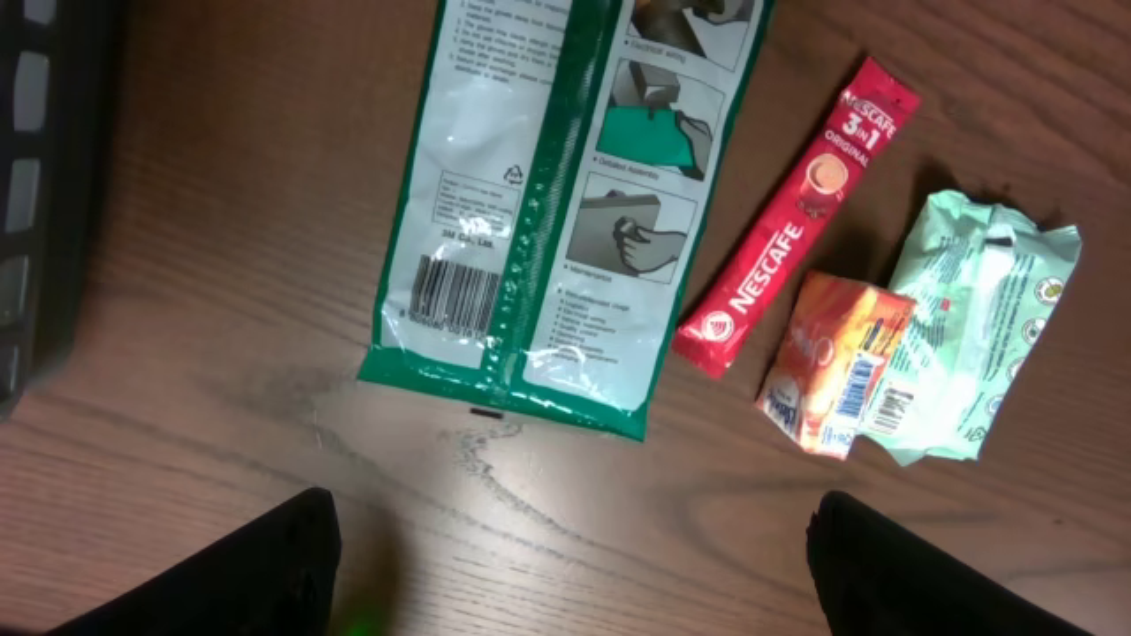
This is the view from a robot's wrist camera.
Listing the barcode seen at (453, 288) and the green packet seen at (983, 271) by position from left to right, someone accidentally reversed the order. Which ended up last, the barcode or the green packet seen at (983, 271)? the barcode
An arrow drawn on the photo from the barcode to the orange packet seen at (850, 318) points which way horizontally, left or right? right
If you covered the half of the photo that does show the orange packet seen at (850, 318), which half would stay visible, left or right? left
